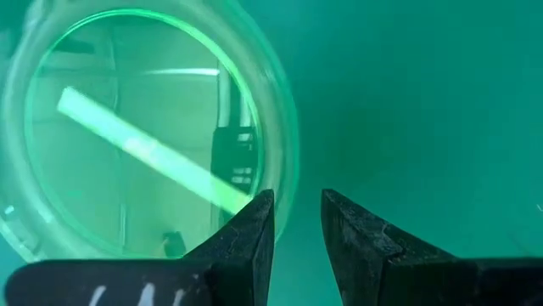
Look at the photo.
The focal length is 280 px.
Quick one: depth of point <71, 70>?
135mm
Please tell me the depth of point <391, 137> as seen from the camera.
126mm
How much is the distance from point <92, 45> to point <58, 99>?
34mm
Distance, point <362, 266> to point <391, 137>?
76mm
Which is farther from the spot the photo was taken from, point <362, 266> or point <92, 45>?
Point <92, 45>
